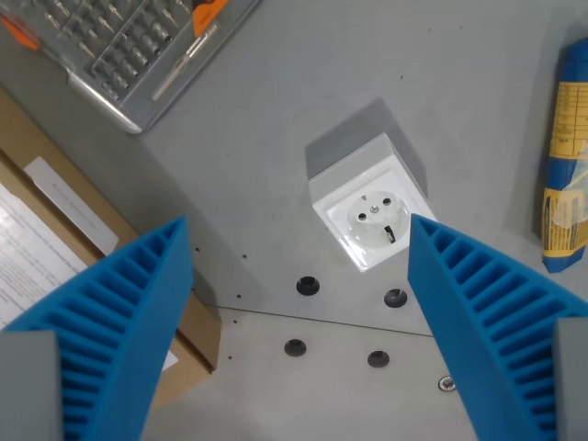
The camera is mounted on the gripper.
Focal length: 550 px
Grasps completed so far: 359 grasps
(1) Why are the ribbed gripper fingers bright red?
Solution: They aren't red; the ribbed fingers are blue.
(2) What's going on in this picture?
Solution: Two blue gripper fingers reach over a grey surface holding a white power socket, with a brown cardboard box, a case of metal bits and a blue and yellow packet around the edges.
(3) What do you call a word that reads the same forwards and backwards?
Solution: A word like that is called a palindrome.
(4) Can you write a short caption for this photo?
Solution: A robot gripper hovers over a power socket on a grey work surface.
(5) Estimate how far the spot at (119, 192) lies from the white socket at (368, 211) in the physical scene. Use cm. Leave out the unit.
Solution: 17.8
(6) Tell me the distance between the camera and the blue-yellow packet at (569, 156). Use cm. Leave out the unit.
Solution: 36.0
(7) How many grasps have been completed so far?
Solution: So far, 359 grasps have been completed.
